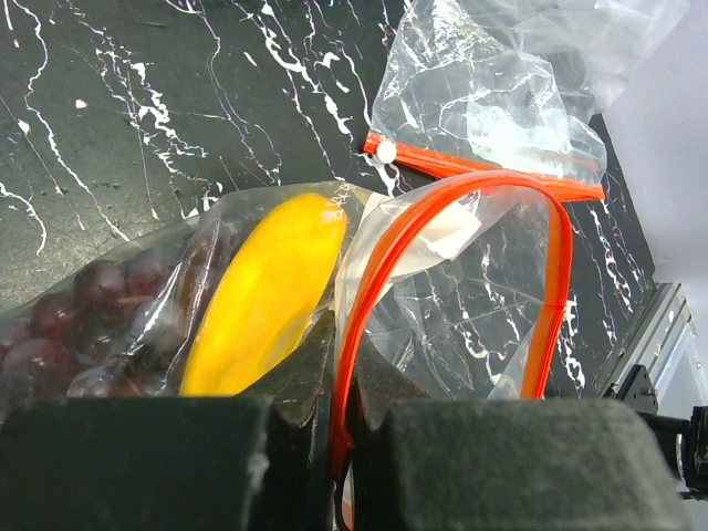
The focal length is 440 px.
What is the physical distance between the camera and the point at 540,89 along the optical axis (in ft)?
1.13

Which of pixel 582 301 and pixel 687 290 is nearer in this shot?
pixel 582 301

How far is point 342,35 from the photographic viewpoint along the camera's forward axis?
30.9 cm

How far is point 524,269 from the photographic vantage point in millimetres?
420

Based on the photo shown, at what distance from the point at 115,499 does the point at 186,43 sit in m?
0.27

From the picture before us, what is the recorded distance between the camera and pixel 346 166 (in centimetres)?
29.8

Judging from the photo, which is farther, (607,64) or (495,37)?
(607,64)

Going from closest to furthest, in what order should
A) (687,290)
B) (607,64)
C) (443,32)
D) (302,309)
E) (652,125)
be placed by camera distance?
(302,309) → (443,32) → (607,64) → (652,125) → (687,290)

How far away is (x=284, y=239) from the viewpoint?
18.8 centimetres

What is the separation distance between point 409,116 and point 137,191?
0.20m

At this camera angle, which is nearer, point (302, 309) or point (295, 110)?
point (302, 309)

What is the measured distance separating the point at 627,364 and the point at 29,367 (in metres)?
0.59

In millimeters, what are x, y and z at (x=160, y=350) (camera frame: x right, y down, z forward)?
(-83, 37, 194)

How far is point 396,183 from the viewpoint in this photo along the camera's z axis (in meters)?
0.32

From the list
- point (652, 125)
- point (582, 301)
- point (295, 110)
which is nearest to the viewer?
point (295, 110)

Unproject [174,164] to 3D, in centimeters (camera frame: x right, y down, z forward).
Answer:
(-9.1, -5.5, 22.9)

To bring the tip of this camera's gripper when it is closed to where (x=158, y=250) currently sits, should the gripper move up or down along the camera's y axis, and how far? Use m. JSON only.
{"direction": "up", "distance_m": 0.028}

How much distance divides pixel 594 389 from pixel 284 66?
0.45 metres

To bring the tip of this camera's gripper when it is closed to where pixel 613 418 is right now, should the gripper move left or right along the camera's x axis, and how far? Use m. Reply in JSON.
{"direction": "right", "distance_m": 0.022}

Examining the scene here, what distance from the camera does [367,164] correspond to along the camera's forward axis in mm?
309

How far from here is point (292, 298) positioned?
180mm

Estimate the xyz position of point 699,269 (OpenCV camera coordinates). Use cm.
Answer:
(50.2, 0.1, 60.7)

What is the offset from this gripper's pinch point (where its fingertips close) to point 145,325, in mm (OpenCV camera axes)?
(-89, 7, 46)

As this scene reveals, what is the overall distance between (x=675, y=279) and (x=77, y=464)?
2.591 feet

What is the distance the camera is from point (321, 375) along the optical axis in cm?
9.1

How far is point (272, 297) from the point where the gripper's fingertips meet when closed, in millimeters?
42

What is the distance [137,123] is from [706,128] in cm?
63.6
